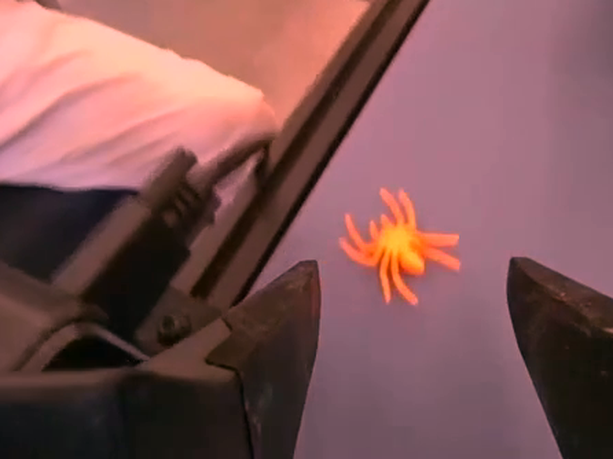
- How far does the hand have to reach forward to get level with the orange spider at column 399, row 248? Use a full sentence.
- The axial distance from the jaws to the orange spider at column 399, row 248 is 2.7 cm.
